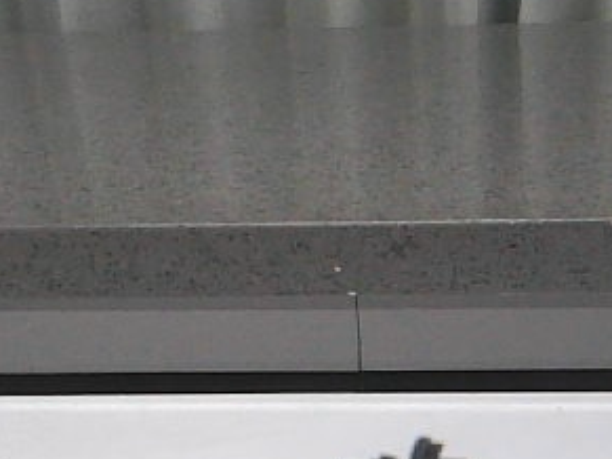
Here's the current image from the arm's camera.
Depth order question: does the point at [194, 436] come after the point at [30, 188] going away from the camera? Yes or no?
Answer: no
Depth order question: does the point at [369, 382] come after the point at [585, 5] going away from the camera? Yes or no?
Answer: no
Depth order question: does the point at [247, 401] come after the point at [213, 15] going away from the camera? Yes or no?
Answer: no
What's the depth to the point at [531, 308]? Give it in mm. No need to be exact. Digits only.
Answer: 517
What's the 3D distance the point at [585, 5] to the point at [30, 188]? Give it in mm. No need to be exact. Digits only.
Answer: 716
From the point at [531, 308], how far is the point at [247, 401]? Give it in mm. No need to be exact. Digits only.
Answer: 156
